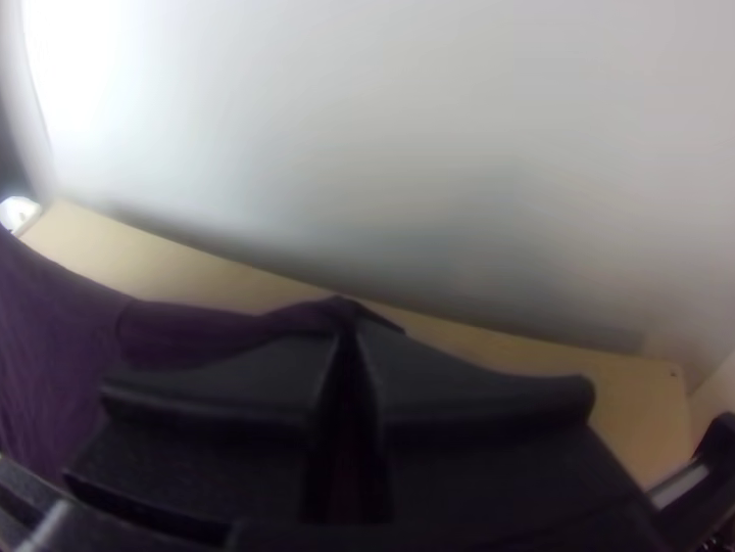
viewer distance to the surface at (396, 245) (mm) = 470
proximity winner the surface at (598, 372) vs the surface at (491, 38) = surface at (491, 38)
nearer the camera, the surface at (491, 115) or the surface at (239, 83) = surface at (491, 115)
